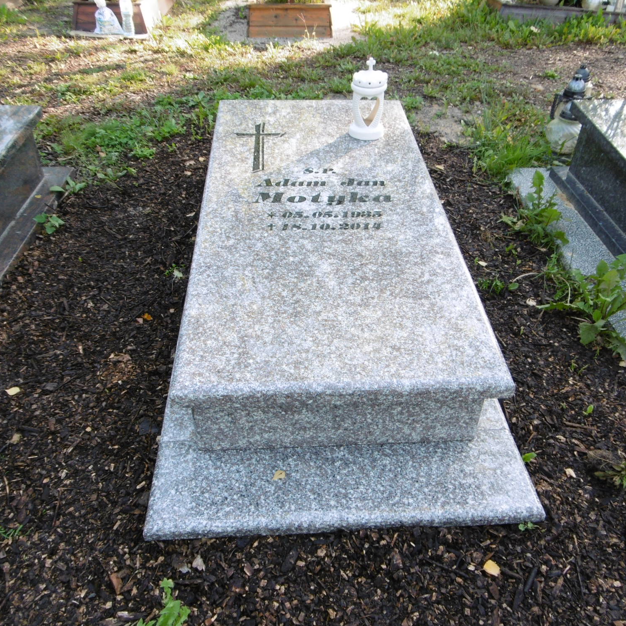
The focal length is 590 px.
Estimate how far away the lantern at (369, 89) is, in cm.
229.6
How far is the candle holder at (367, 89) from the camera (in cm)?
229.6
